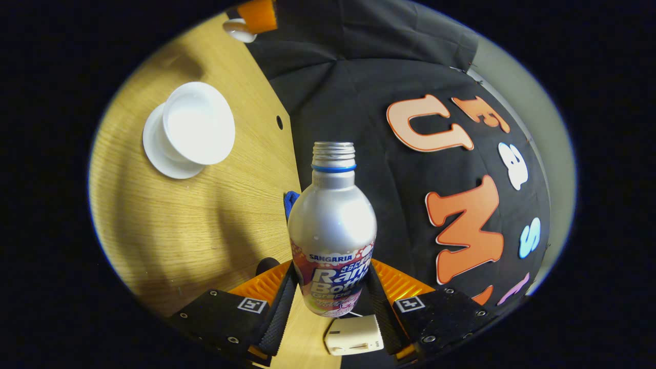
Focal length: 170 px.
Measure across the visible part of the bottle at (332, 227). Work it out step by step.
Real size ≈ 5.3 cm
Opposite edges: (289, 234), (376, 222)
Size in pixels = sqrt((376 - 289)^2 + (234 - 222)^2) = 88 px
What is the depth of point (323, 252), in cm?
8.6
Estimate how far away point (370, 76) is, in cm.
61.3
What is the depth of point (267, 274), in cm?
10.5
